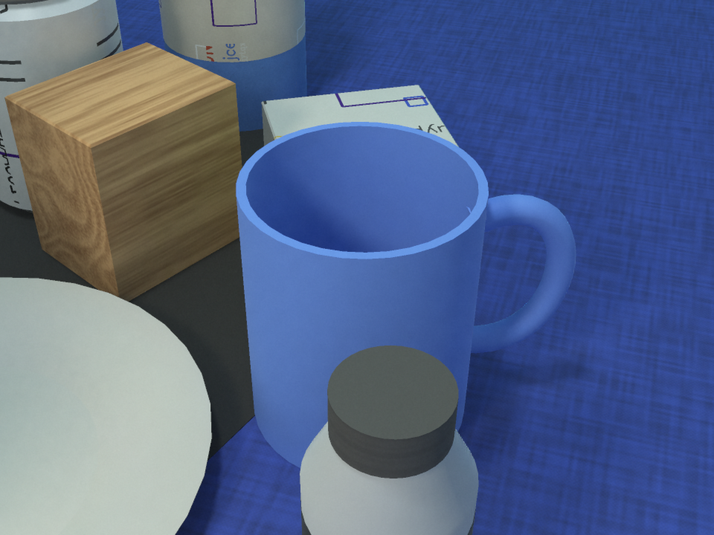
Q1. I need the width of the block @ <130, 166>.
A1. ~9.0 centimeters.

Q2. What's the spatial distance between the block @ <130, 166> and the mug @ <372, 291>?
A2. ~13.7 centimeters.

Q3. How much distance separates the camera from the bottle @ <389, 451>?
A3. ~20.4 centimeters.

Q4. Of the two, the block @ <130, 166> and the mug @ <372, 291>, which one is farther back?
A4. The block.

